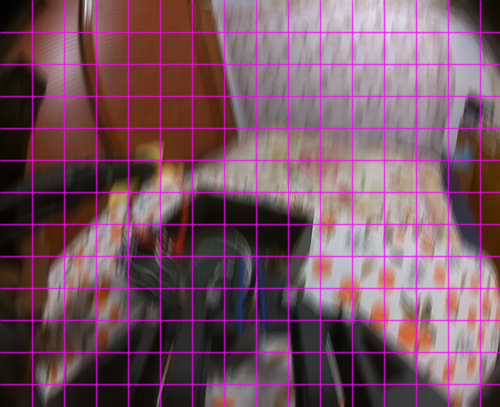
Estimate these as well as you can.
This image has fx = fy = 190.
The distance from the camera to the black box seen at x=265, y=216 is 17.7 cm.
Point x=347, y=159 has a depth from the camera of 91.9 cm.
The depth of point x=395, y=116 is 123.5 cm.
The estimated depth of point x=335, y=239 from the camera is 19.5 cm.
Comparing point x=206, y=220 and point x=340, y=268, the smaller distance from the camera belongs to point x=340, y=268.
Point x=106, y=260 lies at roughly 22.5 cm from the camera.
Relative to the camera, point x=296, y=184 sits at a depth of 78.4 cm.
